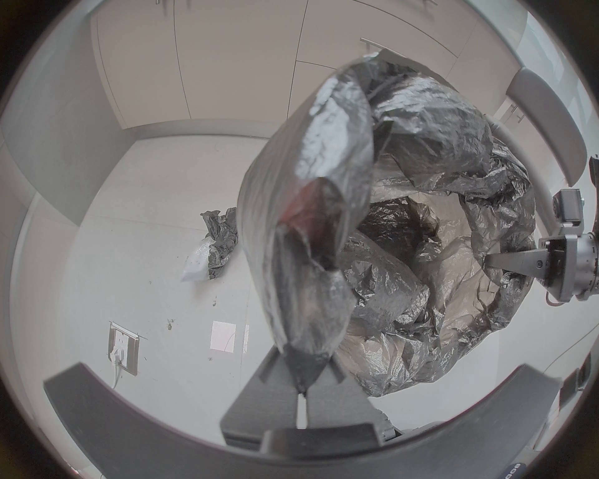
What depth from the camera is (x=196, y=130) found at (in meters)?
0.556

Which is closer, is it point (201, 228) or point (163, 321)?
point (163, 321)

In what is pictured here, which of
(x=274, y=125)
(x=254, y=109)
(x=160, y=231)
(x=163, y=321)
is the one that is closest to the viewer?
(x=163, y=321)

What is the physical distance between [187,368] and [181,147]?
0.785 metres

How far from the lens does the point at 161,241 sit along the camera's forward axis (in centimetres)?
37.3

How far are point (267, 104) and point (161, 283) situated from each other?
629mm

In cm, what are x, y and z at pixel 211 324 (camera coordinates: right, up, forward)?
(-20.4, -19.7, 32.2)

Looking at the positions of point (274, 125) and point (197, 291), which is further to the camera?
point (274, 125)

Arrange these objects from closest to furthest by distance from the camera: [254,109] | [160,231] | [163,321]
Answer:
[163,321]
[160,231]
[254,109]

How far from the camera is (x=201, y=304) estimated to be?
335 mm

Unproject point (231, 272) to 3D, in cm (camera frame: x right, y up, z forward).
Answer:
(-17.0, -8.1, 38.0)

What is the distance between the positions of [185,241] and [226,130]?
512mm

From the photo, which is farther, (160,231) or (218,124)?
(218,124)

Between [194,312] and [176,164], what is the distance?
1.776ft

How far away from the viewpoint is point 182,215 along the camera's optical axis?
0.418 metres

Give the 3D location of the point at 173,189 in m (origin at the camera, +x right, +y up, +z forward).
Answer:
(-0.425, 0.171, 0.447)

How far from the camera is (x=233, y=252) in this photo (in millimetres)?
402

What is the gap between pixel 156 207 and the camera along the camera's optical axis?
0.411 meters

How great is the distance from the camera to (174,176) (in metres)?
0.469

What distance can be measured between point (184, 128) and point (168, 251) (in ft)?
1.896

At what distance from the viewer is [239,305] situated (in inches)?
13.91

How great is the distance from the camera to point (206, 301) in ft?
1.118

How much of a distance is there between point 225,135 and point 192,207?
38.9cm
